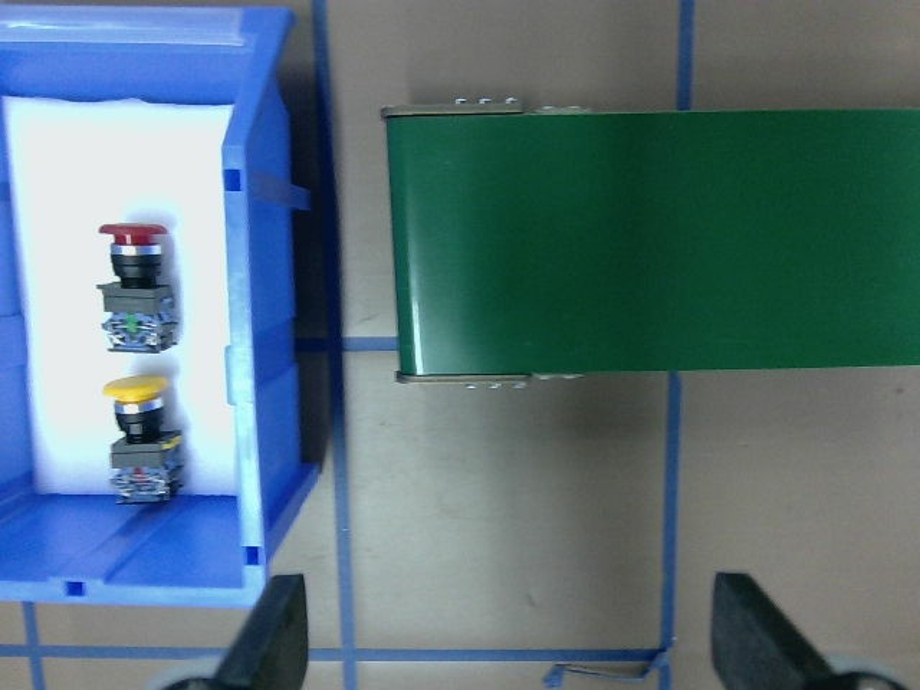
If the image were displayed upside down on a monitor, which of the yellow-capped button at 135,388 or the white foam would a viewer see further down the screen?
the white foam
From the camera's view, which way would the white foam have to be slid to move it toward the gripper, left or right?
right
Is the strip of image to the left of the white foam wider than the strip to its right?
no
